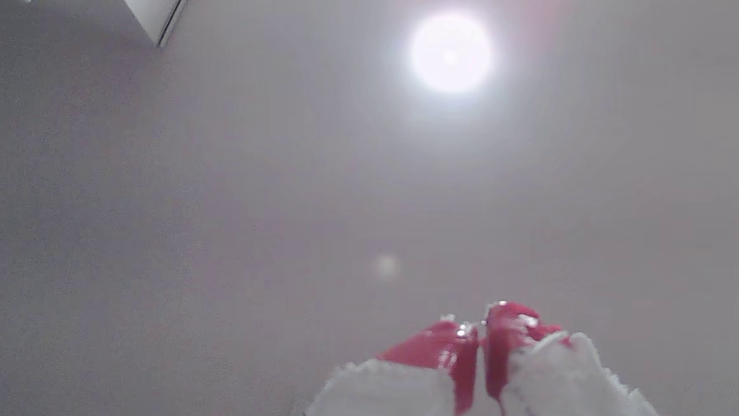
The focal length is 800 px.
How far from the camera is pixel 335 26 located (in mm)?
524

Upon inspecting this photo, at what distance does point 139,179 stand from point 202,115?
62 mm

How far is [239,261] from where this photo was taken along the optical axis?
504mm

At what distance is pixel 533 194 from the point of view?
508 mm

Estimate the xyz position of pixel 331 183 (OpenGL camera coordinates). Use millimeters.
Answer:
(-24, 16, -511)

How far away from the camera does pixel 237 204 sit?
0.509 meters

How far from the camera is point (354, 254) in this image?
504 millimetres

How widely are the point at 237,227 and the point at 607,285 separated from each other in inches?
9.63

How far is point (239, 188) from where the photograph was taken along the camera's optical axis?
51.0 cm

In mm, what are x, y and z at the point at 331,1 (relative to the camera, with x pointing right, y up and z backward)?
(-27, 141, -526)

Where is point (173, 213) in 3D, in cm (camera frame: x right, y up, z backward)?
(-13.0, -0.4, -50.9)

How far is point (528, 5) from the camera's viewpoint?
0.525 metres

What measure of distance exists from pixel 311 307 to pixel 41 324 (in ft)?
0.636

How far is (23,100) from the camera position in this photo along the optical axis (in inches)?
20.46

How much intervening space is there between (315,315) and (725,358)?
0.925 ft

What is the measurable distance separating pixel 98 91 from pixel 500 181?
28.4 cm

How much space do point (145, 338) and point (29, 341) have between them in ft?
0.302

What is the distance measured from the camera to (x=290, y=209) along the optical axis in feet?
1.667
